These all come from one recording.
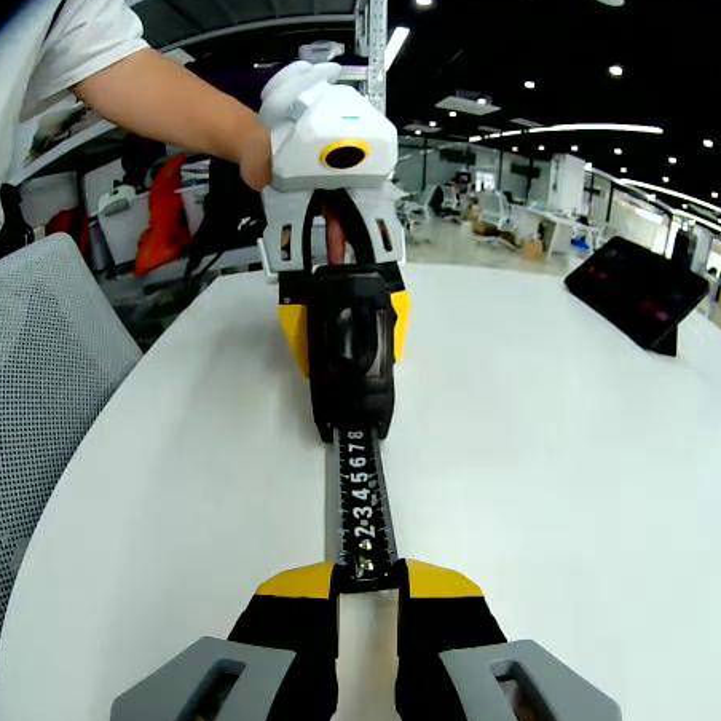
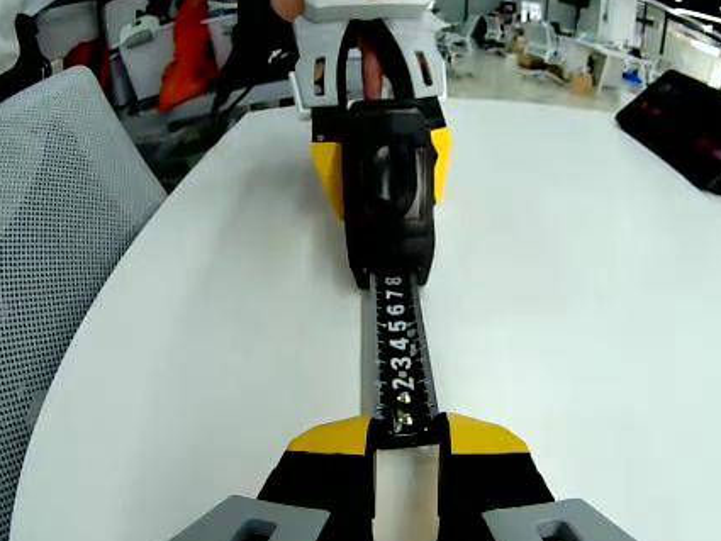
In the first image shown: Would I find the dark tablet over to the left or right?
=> right
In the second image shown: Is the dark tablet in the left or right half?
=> right
